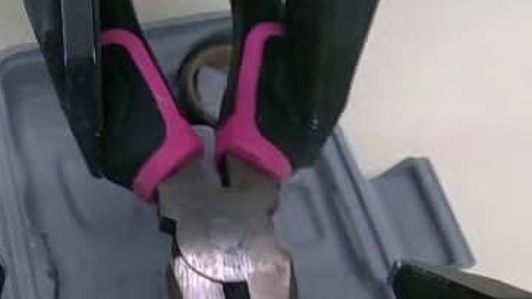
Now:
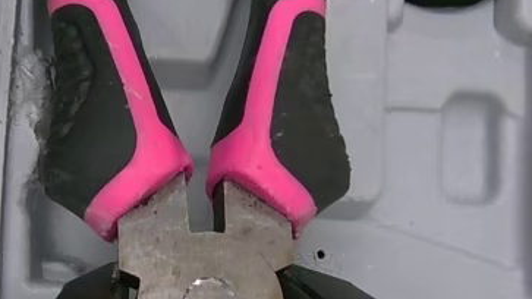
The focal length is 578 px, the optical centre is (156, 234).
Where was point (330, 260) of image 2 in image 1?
out of view
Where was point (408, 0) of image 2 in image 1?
hidden
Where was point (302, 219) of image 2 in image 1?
moved
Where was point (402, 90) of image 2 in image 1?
hidden
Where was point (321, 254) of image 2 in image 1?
out of view
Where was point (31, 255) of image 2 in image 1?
out of view
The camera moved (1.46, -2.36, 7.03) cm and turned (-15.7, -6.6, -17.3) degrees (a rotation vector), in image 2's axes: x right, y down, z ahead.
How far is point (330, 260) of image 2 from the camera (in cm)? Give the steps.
In image 1: out of view, so can't triangulate
Estimated depth ≈ 11.8 cm
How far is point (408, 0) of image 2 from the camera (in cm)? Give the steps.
In image 1: hidden, so can't triangulate
Estimated depth ≈ 12.1 cm
